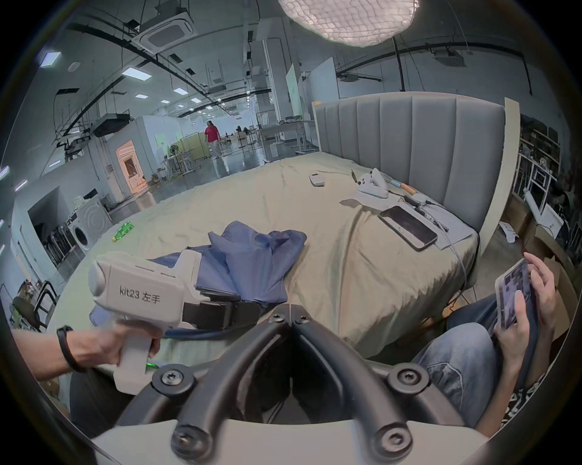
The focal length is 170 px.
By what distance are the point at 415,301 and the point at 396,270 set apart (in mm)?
70

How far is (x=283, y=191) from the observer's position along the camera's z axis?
0.664 m

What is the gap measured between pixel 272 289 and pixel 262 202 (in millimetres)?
396

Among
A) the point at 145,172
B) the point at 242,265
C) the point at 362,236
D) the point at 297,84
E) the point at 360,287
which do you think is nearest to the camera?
the point at 360,287

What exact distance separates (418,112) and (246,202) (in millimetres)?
700

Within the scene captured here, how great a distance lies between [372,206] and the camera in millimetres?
469

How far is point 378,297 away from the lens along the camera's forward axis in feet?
0.819

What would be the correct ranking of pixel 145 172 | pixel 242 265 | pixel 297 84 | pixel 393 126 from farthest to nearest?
1. pixel 145 172
2. pixel 297 84
3. pixel 393 126
4. pixel 242 265

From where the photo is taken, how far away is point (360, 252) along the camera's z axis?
34.1 cm

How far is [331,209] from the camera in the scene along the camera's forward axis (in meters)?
0.498

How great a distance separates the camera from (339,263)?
0.315m

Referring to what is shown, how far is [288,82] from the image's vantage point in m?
3.301

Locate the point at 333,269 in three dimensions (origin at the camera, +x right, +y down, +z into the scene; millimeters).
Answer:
(81, 70, 314)

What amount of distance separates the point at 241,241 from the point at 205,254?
0.103 metres

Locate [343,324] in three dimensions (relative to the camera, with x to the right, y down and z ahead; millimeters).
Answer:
(79, 139, 228)

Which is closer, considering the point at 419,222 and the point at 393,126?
the point at 419,222

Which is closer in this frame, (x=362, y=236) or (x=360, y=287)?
(x=360, y=287)

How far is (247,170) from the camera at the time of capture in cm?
107.6

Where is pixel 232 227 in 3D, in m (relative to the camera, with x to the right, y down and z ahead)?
(-0.167, -0.015, 0.474)

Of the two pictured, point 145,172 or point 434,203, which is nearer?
point 434,203

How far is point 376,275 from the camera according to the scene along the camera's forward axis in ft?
0.934

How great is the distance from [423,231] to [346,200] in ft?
0.804

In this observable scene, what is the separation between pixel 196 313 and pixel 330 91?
3.262 m
